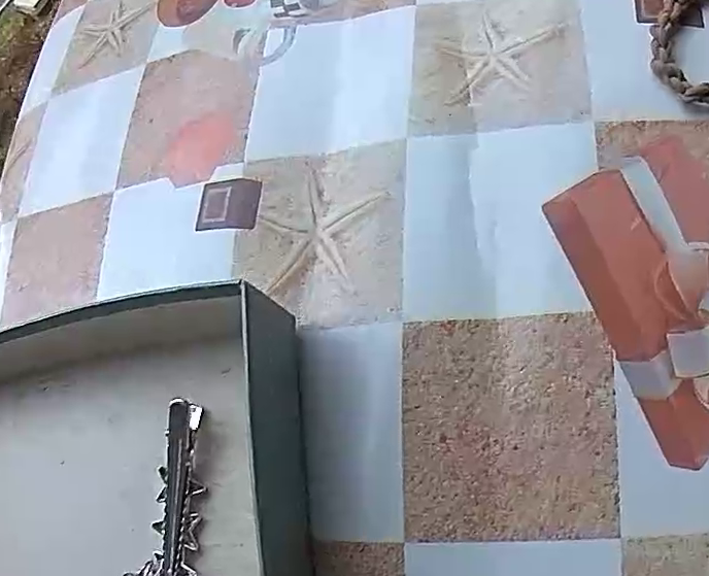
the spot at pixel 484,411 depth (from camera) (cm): 18.4
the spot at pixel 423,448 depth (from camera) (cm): 18.6
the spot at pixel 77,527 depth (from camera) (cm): 21.6
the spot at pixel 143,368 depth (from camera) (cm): 22.4
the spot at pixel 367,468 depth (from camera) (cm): 19.0
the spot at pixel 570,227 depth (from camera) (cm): 19.2
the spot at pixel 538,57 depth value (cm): 21.7
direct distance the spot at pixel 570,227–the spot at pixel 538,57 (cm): 7.1
